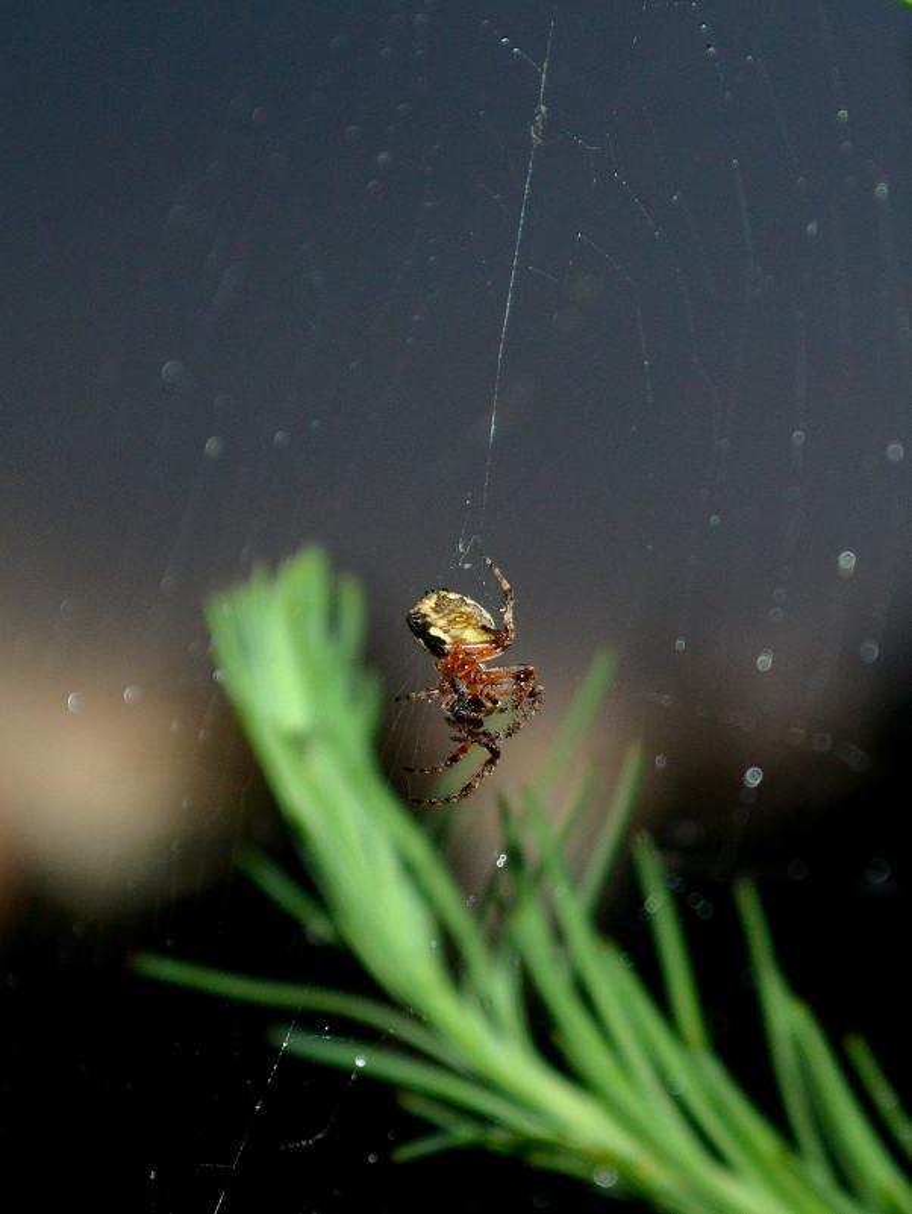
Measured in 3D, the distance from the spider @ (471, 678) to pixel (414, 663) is 6 mm.
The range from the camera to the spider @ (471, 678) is 98 mm.
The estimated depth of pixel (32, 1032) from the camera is 88 mm.
